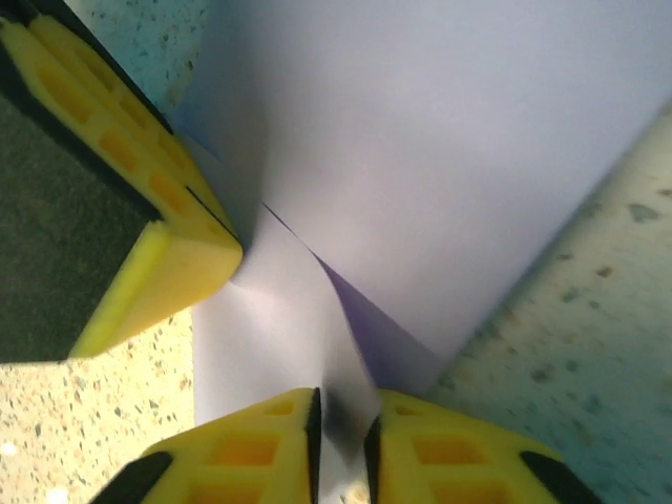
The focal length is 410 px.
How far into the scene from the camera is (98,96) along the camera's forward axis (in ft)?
0.257

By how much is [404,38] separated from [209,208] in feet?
0.191

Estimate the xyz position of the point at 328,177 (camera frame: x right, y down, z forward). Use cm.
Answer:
(-0.2, -1.8, 9.7)

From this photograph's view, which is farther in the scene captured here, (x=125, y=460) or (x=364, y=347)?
(x=125, y=460)

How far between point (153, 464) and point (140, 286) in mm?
30

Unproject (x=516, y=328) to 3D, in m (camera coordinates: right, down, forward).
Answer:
(0.035, 0.014, 0.081)

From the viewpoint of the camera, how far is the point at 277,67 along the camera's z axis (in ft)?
0.331

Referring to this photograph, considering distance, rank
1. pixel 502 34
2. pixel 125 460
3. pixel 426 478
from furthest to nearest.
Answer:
pixel 125 460
pixel 502 34
pixel 426 478

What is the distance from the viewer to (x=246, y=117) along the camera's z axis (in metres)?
0.106

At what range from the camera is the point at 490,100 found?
8.0 cm

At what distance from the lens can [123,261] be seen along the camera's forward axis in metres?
0.070

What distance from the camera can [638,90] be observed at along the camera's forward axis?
7.0cm

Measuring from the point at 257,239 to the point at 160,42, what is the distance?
6.6cm

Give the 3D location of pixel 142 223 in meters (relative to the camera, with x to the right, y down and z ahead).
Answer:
(-0.032, -0.005, 0.067)

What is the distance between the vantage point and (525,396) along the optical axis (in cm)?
8.1

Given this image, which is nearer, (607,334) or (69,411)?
(607,334)

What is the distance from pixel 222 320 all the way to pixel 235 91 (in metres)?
0.061

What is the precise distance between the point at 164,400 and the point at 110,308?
63 mm

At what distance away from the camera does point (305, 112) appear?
0.322 ft

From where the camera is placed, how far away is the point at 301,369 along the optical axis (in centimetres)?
10.2

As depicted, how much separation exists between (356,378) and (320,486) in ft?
0.103

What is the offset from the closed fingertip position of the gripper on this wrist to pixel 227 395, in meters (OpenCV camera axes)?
(-0.032, 0.004, 0.021)

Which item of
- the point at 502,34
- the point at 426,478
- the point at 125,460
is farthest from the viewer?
the point at 125,460

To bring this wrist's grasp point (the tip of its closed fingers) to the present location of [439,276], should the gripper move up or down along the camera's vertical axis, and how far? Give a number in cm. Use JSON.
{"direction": "up", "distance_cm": 3.0}

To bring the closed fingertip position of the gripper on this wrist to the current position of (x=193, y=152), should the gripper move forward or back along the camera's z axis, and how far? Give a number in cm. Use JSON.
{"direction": "forward", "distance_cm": 1.9}

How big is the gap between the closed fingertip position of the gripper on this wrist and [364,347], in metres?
0.015

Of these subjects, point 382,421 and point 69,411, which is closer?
point 382,421
